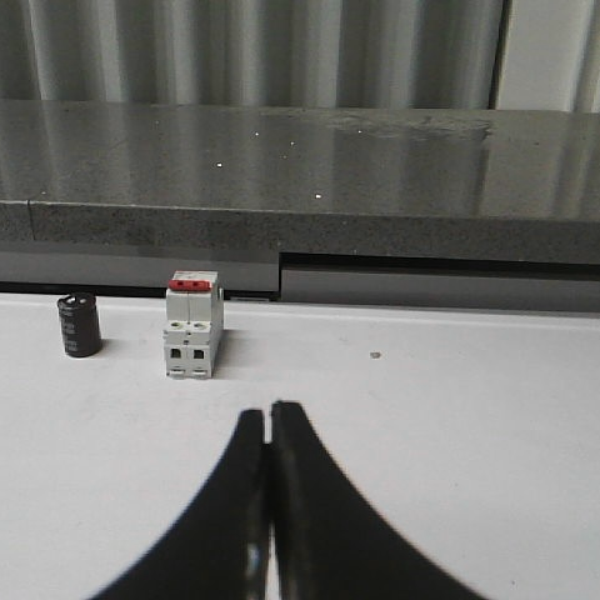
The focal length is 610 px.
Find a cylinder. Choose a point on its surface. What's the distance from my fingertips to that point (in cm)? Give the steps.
Where the fingertips would meet: pixel (280, 454), depth ≈ 11.7 cm
Cylinder: pixel (75, 306), depth ≈ 48.9 cm
Ahead = object depth − fingertip depth = 48.9 − 11.7 = 37.2 cm
Right of the fingertips ≈ -15.3 cm
Down from the fingertips ≈ -1.5 cm
Distance = √(ahead² + right² + down²) = √(37.2² + (-15.3)² + (-1.5)²) = 40.3 cm
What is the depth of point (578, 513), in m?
0.356
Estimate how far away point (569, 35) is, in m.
1.010
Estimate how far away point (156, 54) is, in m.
1.082
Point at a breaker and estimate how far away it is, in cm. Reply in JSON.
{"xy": [195, 296], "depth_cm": 46.4}
